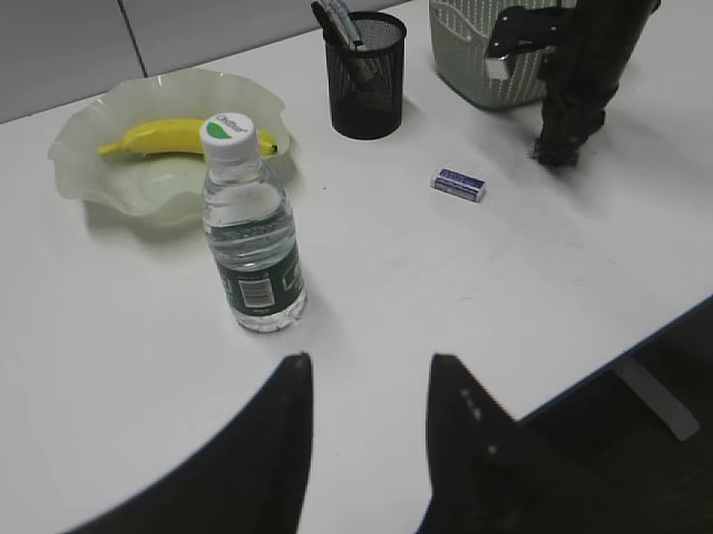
Input: how far from the loose eraser are the gripper tips right now
Output: About 0.410 m from the loose eraser.
